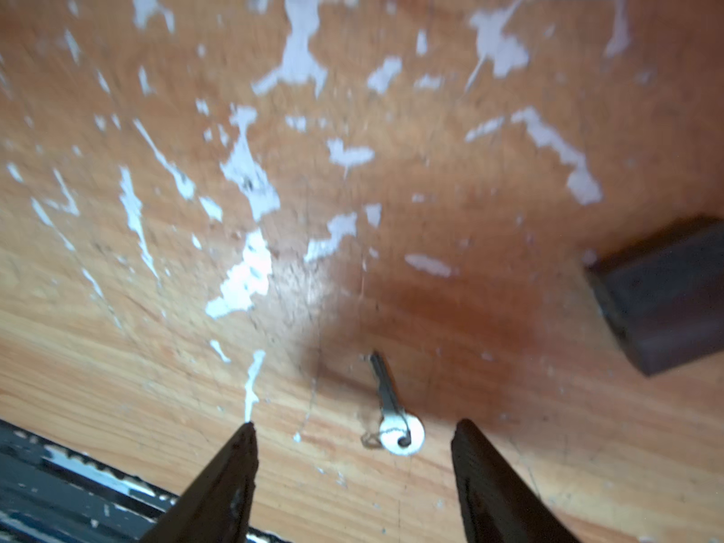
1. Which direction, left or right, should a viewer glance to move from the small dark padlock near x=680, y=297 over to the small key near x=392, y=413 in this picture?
Left
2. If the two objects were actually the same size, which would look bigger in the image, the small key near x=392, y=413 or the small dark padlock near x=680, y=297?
The small dark padlock
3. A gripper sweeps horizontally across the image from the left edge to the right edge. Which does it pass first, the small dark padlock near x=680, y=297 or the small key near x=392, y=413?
The small key
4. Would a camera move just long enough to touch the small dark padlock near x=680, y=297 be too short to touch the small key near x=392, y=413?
Yes
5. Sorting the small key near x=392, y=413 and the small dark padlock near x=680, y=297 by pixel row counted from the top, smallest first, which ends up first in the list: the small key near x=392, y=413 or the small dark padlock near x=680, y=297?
The small dark padlock
